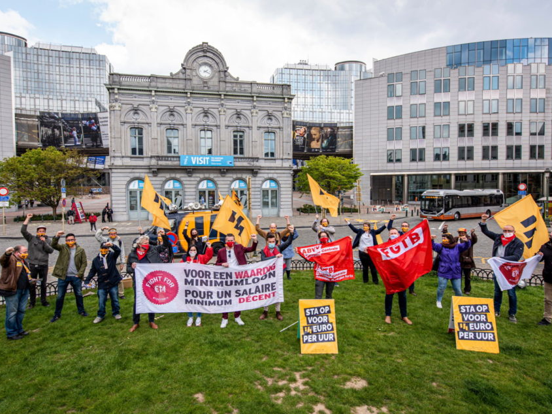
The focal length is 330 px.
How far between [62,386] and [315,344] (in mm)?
4423

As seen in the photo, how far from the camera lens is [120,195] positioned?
32790 millimetres

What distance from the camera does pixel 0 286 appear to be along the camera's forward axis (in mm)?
6890

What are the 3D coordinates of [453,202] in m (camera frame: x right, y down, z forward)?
(16.99, -0.47, 31.81)

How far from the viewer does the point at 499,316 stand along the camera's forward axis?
26.6 ft

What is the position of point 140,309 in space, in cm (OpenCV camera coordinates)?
(-309, 235, 747)

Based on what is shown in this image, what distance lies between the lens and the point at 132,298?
981 centimetres

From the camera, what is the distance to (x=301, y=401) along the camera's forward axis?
4.94m

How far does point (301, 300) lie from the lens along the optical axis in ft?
21.4

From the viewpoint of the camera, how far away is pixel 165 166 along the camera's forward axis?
33.4 m

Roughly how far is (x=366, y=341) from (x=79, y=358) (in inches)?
222

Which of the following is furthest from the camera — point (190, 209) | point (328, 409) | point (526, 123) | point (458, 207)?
point (526, 123)

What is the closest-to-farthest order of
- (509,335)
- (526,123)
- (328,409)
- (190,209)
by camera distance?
(328,409) → (509,335) → (190,209) → (526,123)

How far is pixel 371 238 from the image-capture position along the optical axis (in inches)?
414

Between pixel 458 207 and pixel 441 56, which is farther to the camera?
pixel 441 56

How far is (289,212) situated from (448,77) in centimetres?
3576

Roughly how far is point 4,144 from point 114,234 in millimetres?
50176

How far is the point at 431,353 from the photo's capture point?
6.36 metres

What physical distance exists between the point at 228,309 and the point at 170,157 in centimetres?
2892

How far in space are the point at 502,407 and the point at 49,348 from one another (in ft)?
26.6

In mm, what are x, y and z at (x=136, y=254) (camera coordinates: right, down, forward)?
(-3440, 1168, 8078)

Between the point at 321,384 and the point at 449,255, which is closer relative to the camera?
the point at 321,384

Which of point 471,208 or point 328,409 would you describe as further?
point 471,208
